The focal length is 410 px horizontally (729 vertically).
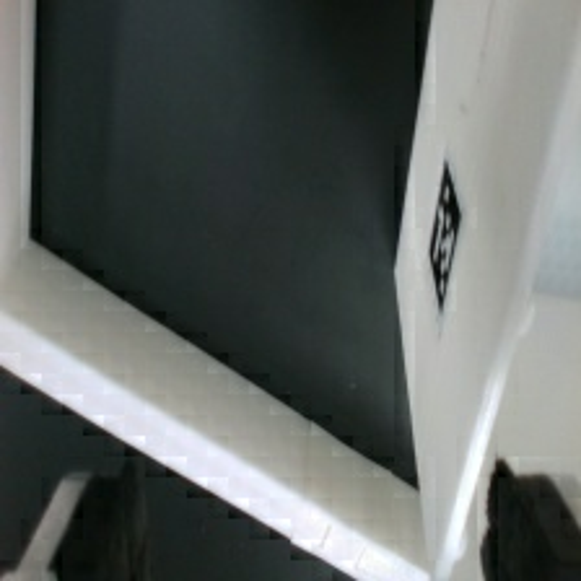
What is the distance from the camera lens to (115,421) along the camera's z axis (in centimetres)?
19.6

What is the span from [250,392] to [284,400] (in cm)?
1.9

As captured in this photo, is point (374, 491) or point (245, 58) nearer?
point (245, 58)

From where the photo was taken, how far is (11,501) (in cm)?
27.8

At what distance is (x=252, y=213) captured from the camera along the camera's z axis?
0.187 meters

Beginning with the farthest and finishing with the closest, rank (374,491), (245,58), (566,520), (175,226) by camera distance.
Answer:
(374,491) > (175,226) > (245,58) > (566,520)

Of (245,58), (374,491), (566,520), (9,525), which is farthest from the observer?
(9,525)

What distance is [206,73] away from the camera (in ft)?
0.550

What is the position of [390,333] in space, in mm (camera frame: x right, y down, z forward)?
(47, 13, 203)

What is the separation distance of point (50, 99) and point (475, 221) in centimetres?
17.2

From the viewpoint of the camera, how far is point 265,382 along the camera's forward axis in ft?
0.726

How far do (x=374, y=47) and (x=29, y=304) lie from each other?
0.540 ft

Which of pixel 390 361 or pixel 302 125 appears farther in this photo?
pixel 390 361

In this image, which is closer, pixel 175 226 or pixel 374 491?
pixel 175 226

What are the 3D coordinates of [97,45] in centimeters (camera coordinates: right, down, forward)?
(-8.1, -5.5, 16.8)

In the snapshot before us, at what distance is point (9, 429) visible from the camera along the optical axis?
253 millimetres

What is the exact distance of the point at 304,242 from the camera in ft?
0.623

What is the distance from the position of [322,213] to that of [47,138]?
0.409 ft

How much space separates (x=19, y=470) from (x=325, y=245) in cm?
22.1

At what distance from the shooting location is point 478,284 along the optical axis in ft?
0.321

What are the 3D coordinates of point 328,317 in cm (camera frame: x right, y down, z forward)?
(1.7, 0.9, 20.3)

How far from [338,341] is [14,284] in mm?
153

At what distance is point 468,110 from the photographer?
0.365 ft
